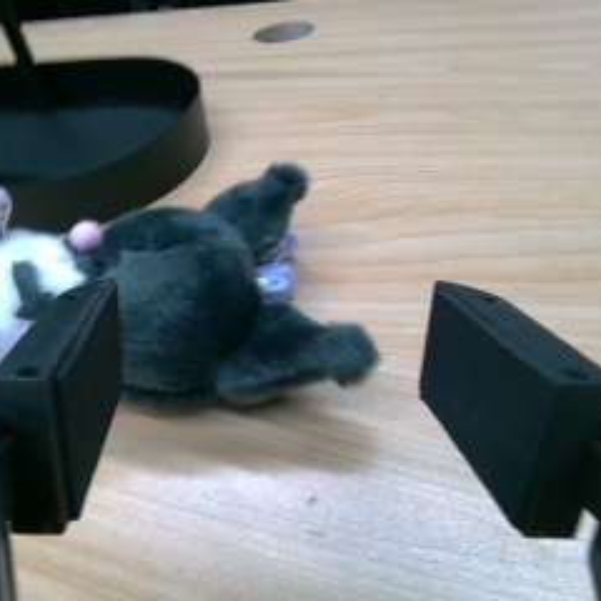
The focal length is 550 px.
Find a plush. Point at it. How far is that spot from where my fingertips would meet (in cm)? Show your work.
Where the fingertips would meet: pixel (269, 332), depth ≈ 11.2 cm
Plush: pixel (219, 341), depth ≈ 15.2 cm
Ahead = object depth − fingertip depth = 15.2 − 11.2 = 4.0 cm
Right of the fingertips ≈ -1.1 cm
Down from the fingertips ≈ 0.5 cm
Distance = √(ahead² + right² + down²) = √(4.0² + (-1.1)² + 0.5²) = 4.2 cm
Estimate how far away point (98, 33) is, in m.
0.533
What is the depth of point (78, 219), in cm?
26.2
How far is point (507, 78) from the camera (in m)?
0.312
